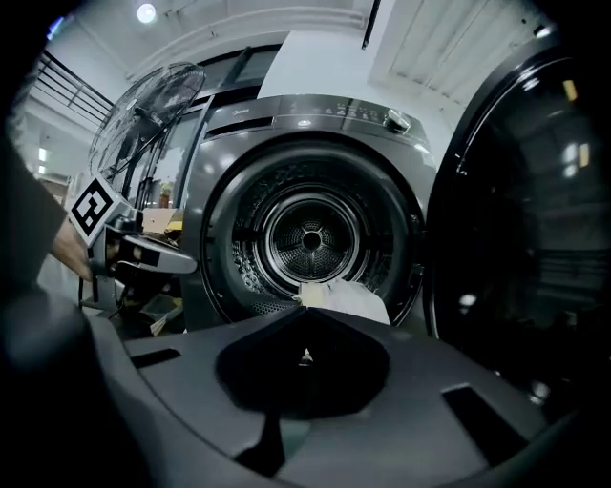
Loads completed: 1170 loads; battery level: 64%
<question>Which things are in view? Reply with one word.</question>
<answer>Appliance</answer>
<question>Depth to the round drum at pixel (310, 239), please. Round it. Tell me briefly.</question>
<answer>75 cm, roughly.</answer>
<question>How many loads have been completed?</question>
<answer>1170 loads</answer>
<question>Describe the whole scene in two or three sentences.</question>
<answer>A wide-angle camera faces a dark front-loading laundry machine with its round door swung open to the right and a pale cloth at the drum opening. On the left, a hand-held device with a black and white square marker is next to someone's arm, with a large wire-caged fan behind it. The room has a white ceiling with bright lights.</answer>
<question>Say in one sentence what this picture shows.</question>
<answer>It shows a gripper's view of an open front-loading laundry machine with a pale cloth at its opening.</answer>
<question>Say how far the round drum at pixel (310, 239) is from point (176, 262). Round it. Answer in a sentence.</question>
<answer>The distance is about 64 cm.</answer>
